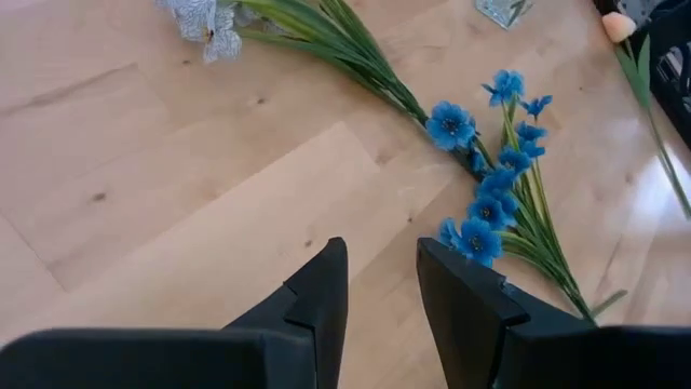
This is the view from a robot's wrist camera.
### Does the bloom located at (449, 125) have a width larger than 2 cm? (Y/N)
Y

